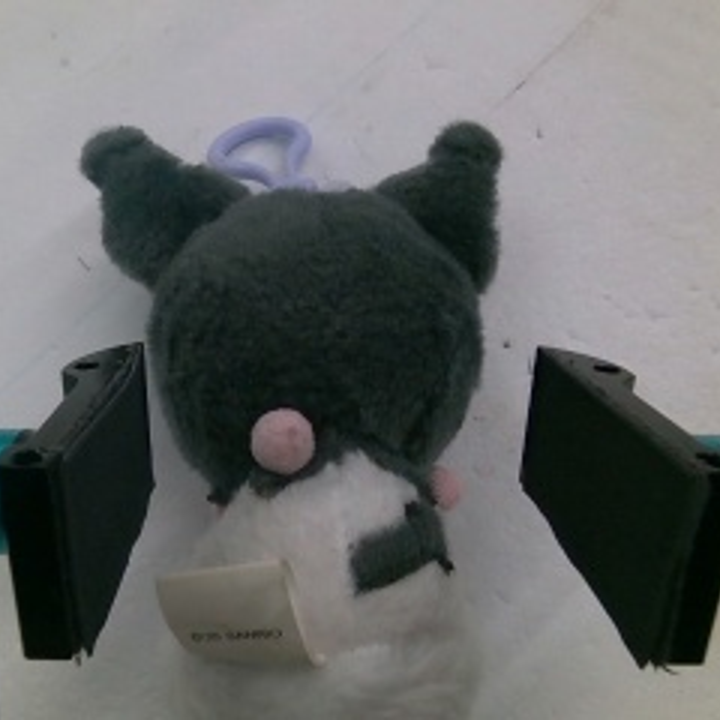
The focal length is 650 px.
I'm trying to tell which is farther from the camera, the paper tag or the plush toy.
the plush toy
How wide do my fingers need to spread to hold the paper tag?
About 0.7 in.
